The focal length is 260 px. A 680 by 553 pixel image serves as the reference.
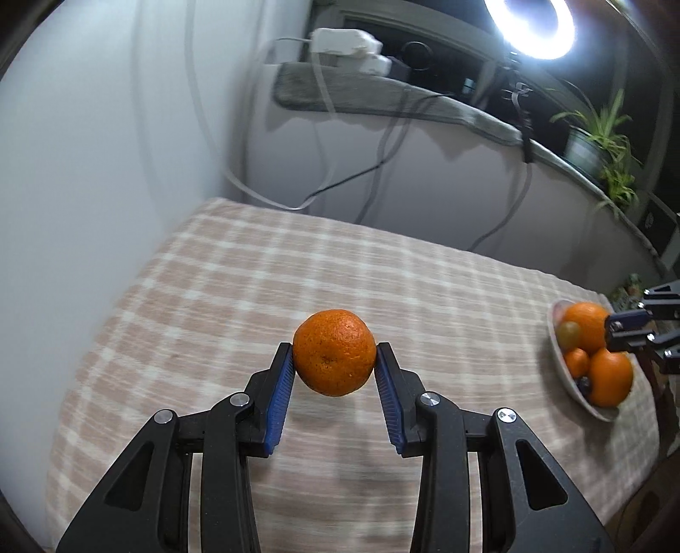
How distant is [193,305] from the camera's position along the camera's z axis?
0.193 meters

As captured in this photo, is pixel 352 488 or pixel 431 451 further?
pixel 352 488

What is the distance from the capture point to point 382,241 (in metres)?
0.303

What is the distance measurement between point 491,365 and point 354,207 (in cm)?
36.8

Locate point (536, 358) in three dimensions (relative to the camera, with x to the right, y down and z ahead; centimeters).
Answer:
(22.1, 8.3, 21.5)

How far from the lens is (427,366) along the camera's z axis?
193mm

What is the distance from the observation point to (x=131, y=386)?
13.0 cm

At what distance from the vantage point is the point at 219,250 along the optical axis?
24.6cm

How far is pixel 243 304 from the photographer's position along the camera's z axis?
0.673 ft

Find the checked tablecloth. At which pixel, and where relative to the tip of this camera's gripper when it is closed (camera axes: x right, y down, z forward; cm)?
(213, 298), offset (-10.2, -2.2, 7.2)

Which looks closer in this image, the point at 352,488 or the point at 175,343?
the point at 352,488

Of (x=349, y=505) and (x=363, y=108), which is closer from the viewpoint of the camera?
(x=349, y=505)

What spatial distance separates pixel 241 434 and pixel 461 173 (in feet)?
1.604

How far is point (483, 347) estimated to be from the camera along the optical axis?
0.216m

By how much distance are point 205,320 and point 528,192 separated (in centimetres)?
57.6

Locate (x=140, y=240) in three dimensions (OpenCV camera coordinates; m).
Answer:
(-0.189, -0.041, 0.199)

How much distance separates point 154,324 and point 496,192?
559 mm

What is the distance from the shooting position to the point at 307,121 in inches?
14.59

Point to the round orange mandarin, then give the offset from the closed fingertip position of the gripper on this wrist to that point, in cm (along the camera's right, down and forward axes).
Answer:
[335,352], offset (0.0, -0.6, -2.7)
